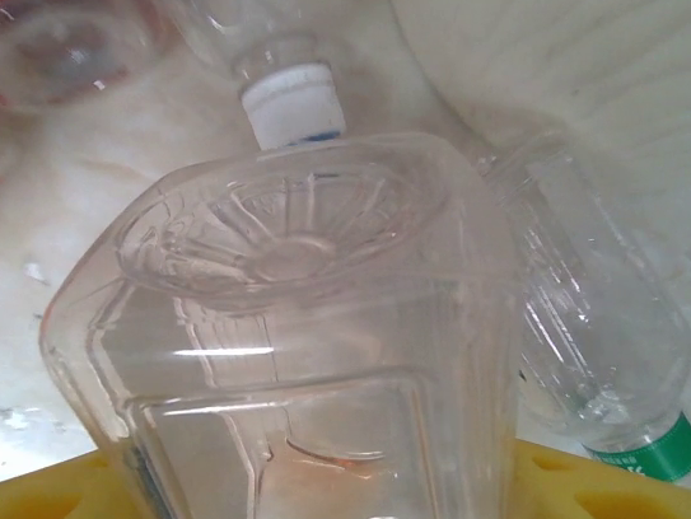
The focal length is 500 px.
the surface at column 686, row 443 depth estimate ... 182 millimeters
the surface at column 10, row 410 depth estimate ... 176 millimeters
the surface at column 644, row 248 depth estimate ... 236 millimeters
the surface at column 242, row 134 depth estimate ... 196 millimeters
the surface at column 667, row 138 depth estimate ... 155 millimeters
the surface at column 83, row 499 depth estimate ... 66 millimeters
